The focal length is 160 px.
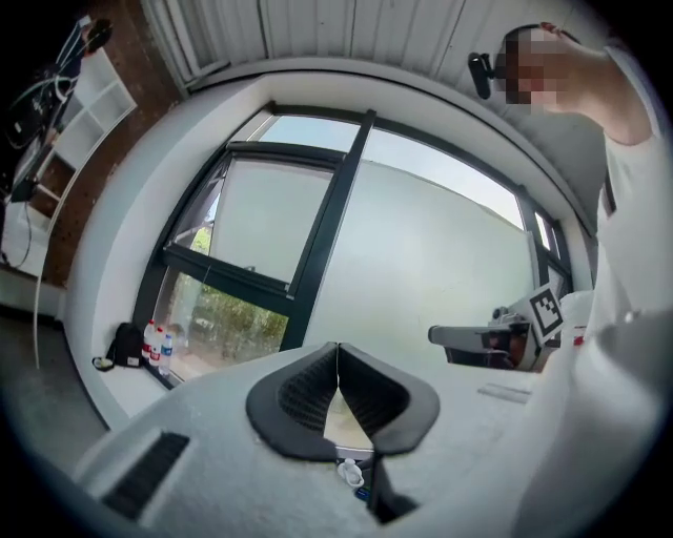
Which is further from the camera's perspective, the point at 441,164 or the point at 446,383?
the point at 441,164

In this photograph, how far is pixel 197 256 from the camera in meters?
0.626

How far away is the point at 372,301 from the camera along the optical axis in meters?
0.698

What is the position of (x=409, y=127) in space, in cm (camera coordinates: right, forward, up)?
(62.6, 102.2, 117.8)

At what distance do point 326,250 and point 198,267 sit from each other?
0.626 m

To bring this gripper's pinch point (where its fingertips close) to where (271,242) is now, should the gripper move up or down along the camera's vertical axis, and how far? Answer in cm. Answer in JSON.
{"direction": "up", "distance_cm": 18.4}

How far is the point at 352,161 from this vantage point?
30.57 inches

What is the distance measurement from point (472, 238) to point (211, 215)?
1739 mm

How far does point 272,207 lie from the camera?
2.853 ft

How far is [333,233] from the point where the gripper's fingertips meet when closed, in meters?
0.569

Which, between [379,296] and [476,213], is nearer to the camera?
[379,296]

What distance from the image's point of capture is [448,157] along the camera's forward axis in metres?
1.022

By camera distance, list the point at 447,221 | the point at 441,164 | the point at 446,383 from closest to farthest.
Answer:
the point at 446,383, the point at 447,221, the point at 441,164

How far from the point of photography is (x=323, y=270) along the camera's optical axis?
60.3 cm

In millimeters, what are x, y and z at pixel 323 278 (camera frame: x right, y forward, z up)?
(-50, 629, -53)

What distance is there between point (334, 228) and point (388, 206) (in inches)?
15.51

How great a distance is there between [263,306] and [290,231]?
427 millimetres

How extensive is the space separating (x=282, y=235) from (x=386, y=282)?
0.595 metres

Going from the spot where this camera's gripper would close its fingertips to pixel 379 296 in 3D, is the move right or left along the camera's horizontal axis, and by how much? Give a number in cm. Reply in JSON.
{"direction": "right", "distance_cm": 18.9}

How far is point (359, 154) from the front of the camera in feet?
2.607

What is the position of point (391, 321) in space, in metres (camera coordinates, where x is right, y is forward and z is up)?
(0.252, 0.674, -0.251)

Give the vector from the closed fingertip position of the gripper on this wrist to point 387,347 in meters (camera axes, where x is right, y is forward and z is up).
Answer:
(0.220, 0.530, -0.310)

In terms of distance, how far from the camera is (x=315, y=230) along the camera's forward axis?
2.165 ft

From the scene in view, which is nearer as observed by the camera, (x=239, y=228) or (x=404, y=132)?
(x=239, y=228)

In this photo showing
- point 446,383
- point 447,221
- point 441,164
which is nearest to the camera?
point 446,383

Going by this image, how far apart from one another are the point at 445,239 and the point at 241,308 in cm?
114.2

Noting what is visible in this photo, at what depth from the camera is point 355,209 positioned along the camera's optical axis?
0.824 meters
